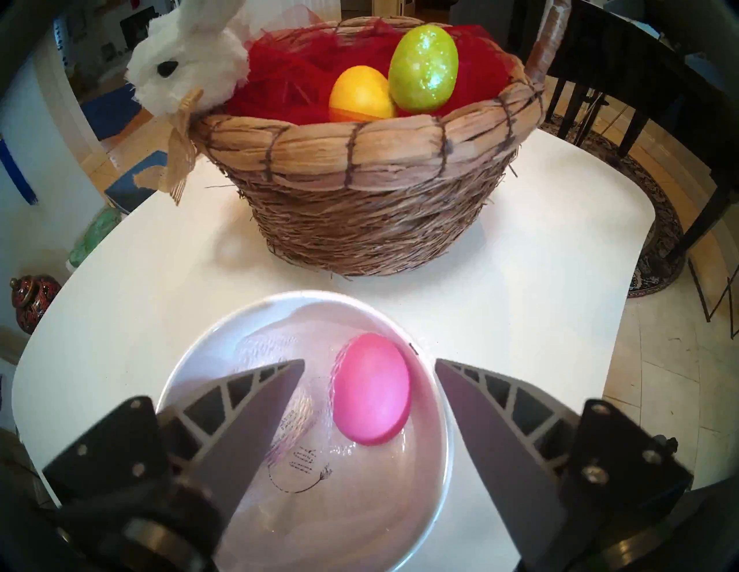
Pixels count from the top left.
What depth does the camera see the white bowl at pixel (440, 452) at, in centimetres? 11.1 cm
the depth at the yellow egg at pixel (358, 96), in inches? 5.4 in
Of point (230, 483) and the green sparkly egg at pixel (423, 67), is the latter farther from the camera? yes
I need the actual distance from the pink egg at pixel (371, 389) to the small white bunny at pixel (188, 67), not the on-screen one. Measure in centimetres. 16.9 cm
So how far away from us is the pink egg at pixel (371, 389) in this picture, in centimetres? 12.3 cm
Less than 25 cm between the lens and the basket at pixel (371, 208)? yes
